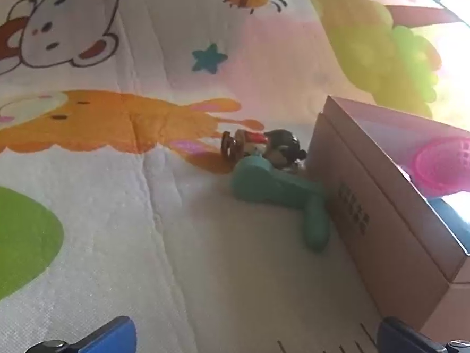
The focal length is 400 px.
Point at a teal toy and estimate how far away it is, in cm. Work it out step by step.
Location: (255, 181)
Edge pixels: (237, 162), (329, 226)
Size in the image = sqrt((329 - 237)^2 + (226 - 162)^2) = 112 px
True size: about 7.5 cm
Depth = focal length * true size / size in the image = 400 * 7.5 / 112 = 26.8 cm
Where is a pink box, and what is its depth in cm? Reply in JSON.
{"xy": [420, 277], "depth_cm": 17.9}
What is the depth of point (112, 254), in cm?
20.6
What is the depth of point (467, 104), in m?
0.457
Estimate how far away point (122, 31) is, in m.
0.479
